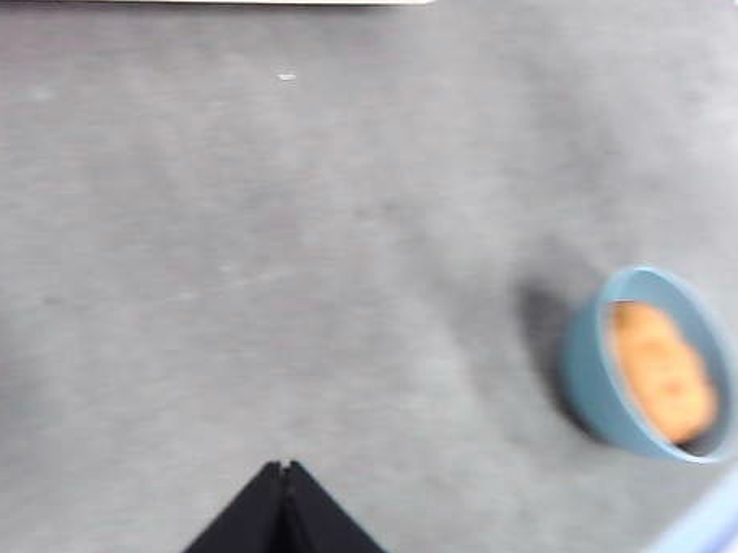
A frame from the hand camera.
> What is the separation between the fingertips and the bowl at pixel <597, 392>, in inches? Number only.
13.9
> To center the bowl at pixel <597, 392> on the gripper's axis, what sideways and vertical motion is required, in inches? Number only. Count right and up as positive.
(7.1, -4.2)
